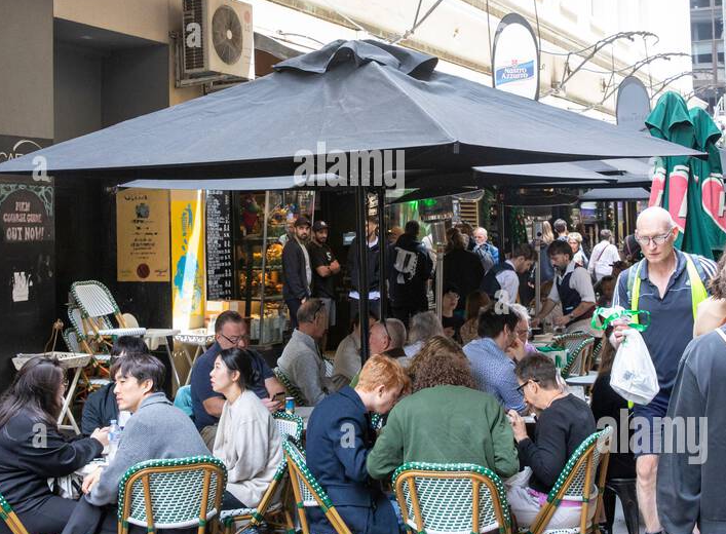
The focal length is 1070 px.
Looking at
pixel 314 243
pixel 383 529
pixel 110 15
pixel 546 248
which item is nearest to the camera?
pixel 383 529

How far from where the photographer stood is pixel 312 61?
223 inches

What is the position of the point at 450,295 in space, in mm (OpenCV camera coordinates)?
(1077, 344, 13225)

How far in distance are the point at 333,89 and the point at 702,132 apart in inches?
127

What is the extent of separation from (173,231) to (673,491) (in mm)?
9125

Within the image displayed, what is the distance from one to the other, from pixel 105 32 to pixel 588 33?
17805 millimetres

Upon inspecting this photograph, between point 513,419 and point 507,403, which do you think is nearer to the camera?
point 513,419

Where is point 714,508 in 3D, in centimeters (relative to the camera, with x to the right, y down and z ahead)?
(105, 72, 323)

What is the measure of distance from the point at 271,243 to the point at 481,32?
7.74 m

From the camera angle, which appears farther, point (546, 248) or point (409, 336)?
point (546, 248)

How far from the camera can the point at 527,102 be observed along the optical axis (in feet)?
20.2

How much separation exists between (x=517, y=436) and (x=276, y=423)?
1.47 meters

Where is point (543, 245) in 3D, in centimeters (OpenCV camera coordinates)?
(341, -40, 2019)

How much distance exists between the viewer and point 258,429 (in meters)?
6.01

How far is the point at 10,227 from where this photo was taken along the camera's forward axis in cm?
955

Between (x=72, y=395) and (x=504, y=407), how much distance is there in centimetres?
433

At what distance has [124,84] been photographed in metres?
11.8

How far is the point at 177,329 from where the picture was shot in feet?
38.8

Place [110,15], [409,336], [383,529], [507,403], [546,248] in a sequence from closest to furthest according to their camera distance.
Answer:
[383,529] < [507,403] < [409,336] < [110,15] < [546,248]

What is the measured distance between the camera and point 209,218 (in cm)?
1234

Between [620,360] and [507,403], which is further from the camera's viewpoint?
[507,403]

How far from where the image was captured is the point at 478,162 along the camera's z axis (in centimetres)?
582

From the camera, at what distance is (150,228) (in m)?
11.9
